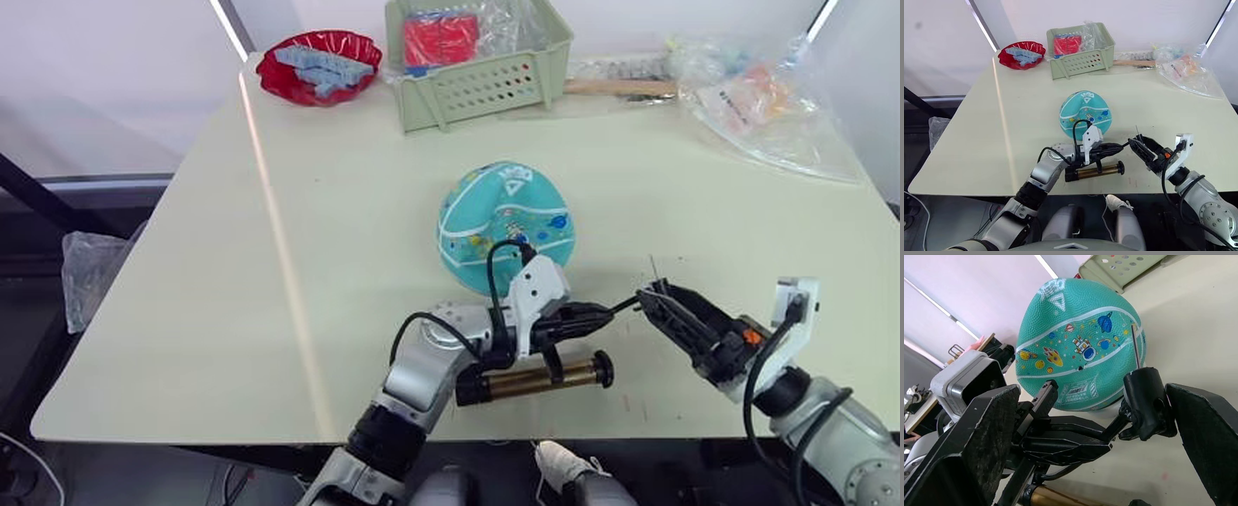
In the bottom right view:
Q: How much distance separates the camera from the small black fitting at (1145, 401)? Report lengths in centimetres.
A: 8.9 cm.
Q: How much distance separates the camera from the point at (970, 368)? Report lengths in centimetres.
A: 16.0 cm.
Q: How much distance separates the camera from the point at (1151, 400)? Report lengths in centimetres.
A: 8.9 cm.
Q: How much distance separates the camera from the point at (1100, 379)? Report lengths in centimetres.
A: 23.5 cm.
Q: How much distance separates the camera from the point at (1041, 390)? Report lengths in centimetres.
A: 20.3 cm.
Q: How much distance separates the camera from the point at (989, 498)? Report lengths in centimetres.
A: 6.8 cm.
